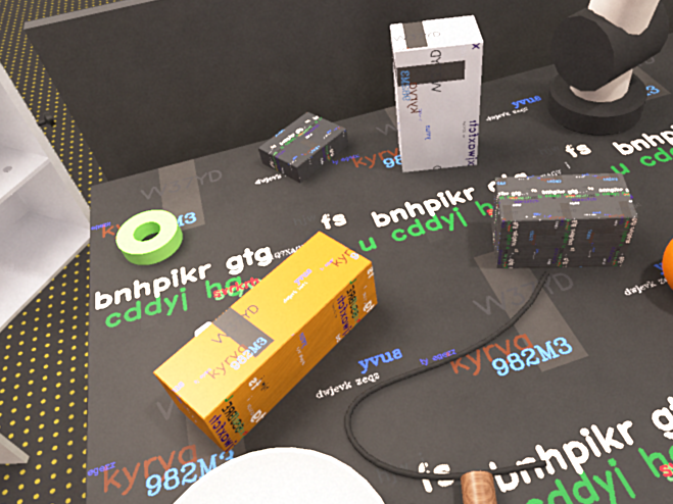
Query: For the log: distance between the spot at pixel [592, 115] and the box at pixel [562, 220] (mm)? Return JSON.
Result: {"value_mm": 232}
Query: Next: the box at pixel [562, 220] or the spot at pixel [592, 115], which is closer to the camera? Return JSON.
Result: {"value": "box at pixel [562, 220]"}
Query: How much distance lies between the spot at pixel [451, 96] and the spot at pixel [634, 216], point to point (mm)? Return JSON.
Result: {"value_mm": 233}
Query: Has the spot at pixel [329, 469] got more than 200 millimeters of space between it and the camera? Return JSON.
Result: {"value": true}
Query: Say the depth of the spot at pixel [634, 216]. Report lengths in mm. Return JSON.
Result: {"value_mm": 535}
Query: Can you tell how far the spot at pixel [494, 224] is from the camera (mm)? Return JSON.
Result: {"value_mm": 613}
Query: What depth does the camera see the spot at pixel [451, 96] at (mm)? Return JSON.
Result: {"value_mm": 646}
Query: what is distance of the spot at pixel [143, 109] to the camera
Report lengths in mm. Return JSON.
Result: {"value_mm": 862}
